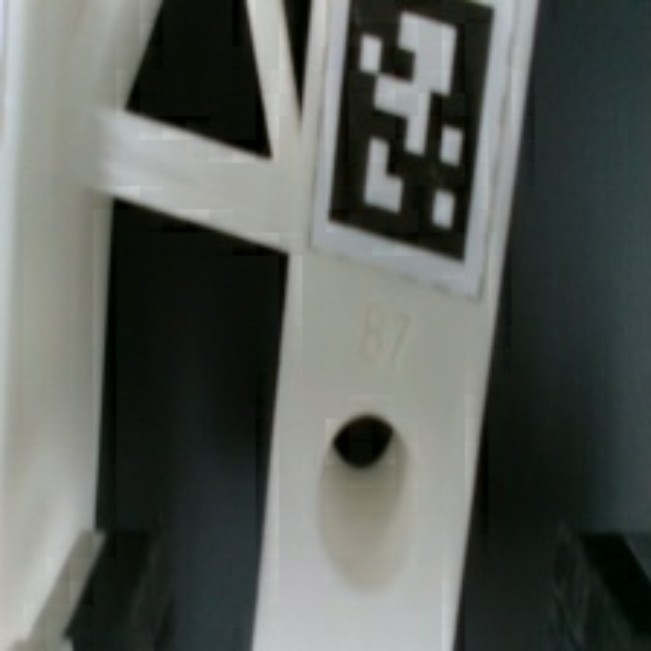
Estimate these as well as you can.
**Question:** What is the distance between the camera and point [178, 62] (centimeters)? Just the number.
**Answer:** 9.4

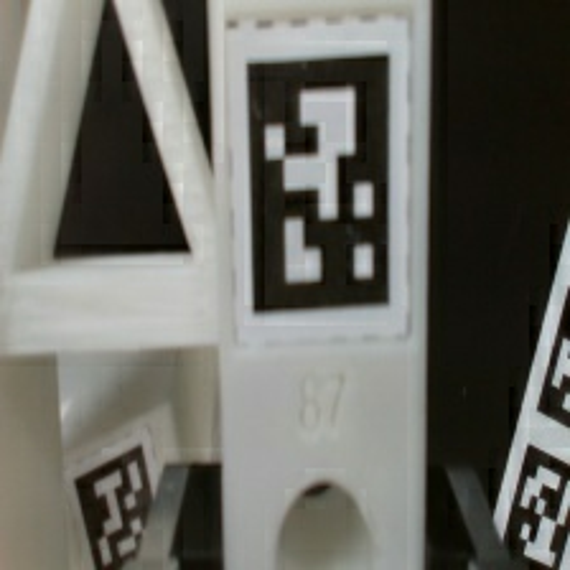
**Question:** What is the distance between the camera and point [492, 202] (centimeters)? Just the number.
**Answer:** 24.0

